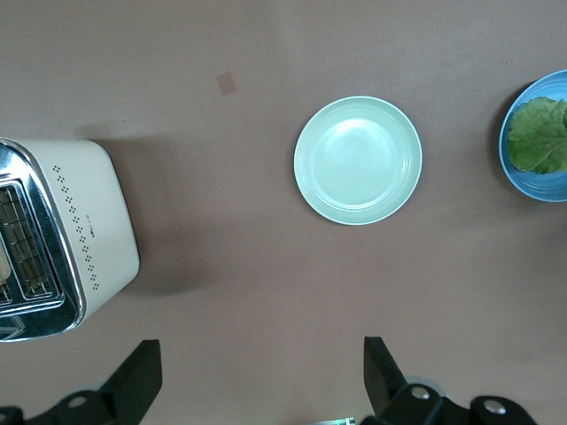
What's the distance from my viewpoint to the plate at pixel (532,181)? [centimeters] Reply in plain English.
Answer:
The plate at pixel (532,181) is at a depth of 54.6 centimetres.
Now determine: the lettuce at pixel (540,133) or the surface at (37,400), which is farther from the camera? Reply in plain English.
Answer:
Out of the lettuce at pixel (540,133) and the surface at (37,400), the one further from the camera is the surface at (37,400).
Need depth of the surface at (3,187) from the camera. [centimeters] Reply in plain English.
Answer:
The picture puts the surface at (3,187) at a depth of 39.0 centimetres.
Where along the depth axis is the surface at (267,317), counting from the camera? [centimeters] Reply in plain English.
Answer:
The camera's distance to the surface at (267,317) comes out to 61.5 centimetres.
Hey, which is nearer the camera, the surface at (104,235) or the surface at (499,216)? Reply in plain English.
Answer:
When the surface at (104,235) and the surface at (499,216) are compared by distance to the camera, the closer is the surface at (104,235).
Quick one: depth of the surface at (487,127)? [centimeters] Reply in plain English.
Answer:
The z-distance from the camera to the surface at (487,127) is 54.0 centimetres.
